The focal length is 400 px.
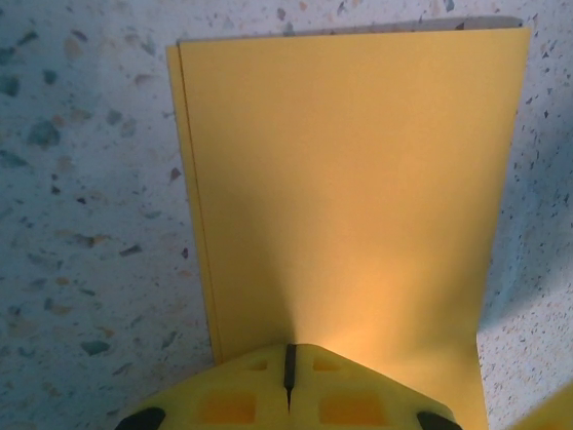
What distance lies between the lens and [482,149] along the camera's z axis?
0.366 feet

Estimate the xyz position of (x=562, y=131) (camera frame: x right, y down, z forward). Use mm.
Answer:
(95, -29, 138)

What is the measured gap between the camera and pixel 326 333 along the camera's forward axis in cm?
9.7

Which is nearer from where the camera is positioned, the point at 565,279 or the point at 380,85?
the point at 380,85

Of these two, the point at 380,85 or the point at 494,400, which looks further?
the point at 494,400

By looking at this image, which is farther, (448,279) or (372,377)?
(448,279)

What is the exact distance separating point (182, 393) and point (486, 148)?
0.10m

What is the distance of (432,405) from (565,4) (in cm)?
11.8

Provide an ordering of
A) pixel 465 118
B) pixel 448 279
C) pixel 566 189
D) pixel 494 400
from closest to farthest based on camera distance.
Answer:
pixel 465 118
pixel 448 279
pixel 566 189
pixel 494 400

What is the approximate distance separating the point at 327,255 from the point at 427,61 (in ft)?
0.16

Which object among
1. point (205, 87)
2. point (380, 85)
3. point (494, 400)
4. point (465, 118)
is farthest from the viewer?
point (494, 400)

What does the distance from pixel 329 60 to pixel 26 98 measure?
0.161 feet

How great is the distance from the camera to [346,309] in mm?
99

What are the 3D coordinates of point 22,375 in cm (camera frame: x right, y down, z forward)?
(-4.1, 2.5, 6.0)

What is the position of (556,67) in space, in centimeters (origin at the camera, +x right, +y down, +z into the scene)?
(8.2, -4.5, 12.2)

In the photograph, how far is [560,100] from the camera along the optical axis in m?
0.13

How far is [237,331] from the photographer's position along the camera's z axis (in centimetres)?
8.2

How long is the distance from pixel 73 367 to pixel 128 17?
0.06m

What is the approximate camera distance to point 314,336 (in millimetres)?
96

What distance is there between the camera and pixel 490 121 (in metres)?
0.11

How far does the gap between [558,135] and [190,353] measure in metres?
0.14

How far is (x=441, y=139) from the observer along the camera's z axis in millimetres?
100

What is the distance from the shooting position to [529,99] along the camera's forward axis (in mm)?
119
